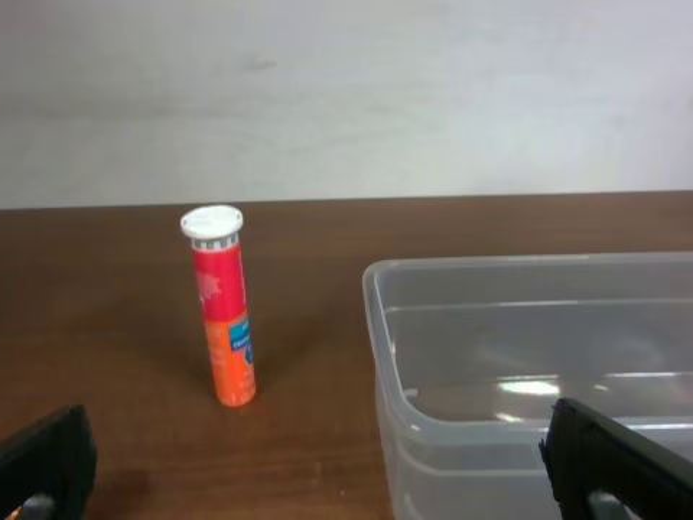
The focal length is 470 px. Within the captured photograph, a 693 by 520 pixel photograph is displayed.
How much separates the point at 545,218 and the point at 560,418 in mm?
550

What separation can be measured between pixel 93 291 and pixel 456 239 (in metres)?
0.39

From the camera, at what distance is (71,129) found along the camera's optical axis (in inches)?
21.99

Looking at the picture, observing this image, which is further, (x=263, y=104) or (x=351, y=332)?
(x=263, y=104)

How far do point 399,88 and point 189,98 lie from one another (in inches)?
10.02

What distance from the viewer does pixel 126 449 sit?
0.945 ft

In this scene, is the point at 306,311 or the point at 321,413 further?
the point at 306,311

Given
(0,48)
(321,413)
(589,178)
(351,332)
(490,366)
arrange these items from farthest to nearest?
(589,178) > (0,48) > (351,332) > (490,366) > (321,413)

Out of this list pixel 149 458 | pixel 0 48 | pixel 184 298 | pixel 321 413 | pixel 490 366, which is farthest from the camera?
pixel 0 48

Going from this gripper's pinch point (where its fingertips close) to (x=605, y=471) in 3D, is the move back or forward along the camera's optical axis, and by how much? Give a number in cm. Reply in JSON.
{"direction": "back", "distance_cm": 1.7}

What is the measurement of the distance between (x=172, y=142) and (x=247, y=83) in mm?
121

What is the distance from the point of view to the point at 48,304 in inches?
16.44

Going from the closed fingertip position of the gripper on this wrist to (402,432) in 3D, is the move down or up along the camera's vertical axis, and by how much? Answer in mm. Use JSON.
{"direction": "down", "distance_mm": 38}

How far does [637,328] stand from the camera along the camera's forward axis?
13.32 inches

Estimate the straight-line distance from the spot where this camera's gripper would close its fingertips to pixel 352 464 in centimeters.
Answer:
21.2

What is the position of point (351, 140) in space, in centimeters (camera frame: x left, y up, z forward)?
(-0.6, 15.2, 60.2)

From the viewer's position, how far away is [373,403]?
32.8 cm

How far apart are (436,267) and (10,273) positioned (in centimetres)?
43.2

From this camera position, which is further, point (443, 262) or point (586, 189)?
point (586, 189)

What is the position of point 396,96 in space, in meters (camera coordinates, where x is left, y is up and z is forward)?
(-0.061, 0.202, 0.580)

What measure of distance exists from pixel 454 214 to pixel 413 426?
0.44 metres

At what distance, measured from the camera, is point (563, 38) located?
56.7 centimetres

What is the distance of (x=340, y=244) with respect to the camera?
0.53 m

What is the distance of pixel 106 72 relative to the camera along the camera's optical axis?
0.53m

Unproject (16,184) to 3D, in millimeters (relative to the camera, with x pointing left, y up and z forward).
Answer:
(428, 98, 584)

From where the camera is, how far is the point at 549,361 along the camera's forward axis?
0.35 m

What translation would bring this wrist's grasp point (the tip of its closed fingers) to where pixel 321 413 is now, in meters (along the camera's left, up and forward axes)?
(0.012, -0.071, 0.224)
